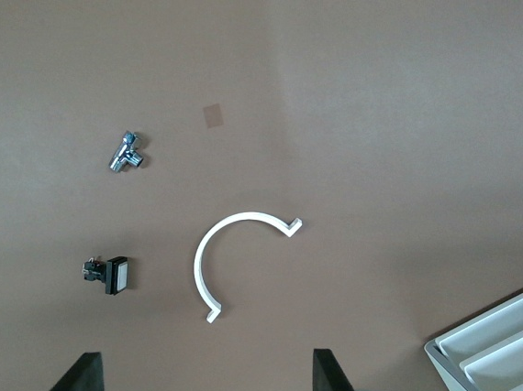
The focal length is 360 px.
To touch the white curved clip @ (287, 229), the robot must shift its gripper 8.6 centimeters to the right, 2.5 centimeters up and 33.1 centimeters forward.
